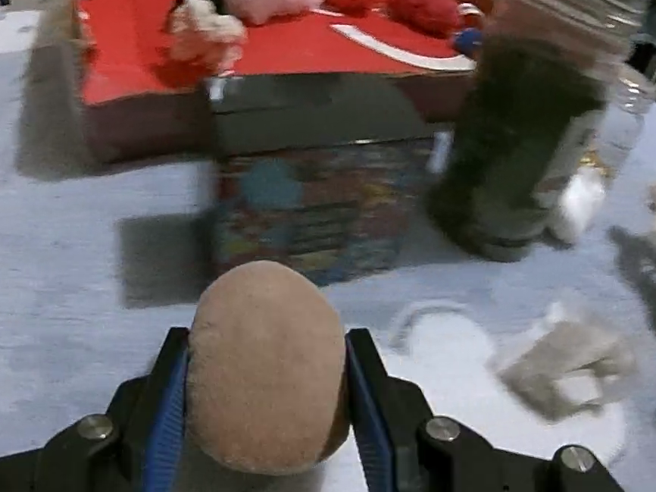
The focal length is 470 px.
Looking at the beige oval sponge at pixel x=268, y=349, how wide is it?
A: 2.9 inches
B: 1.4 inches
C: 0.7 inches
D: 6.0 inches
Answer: B
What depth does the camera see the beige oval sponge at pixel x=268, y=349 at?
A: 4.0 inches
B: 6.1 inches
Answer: A
